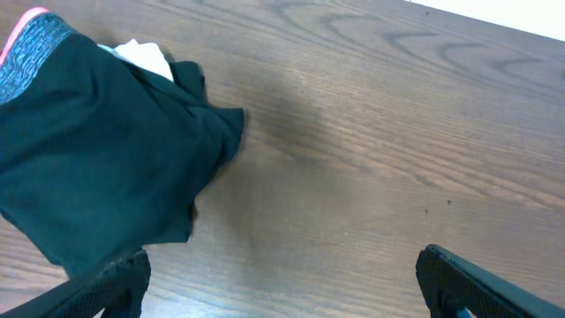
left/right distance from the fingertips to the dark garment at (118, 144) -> 14.3 centimetres left
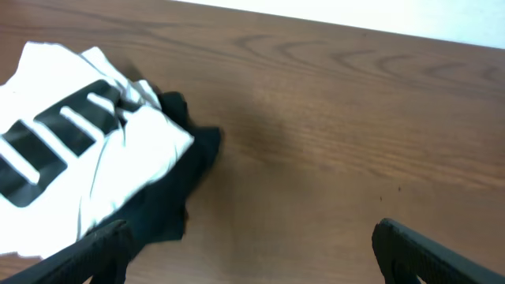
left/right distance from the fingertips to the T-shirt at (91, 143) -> 14.5 centimetres left
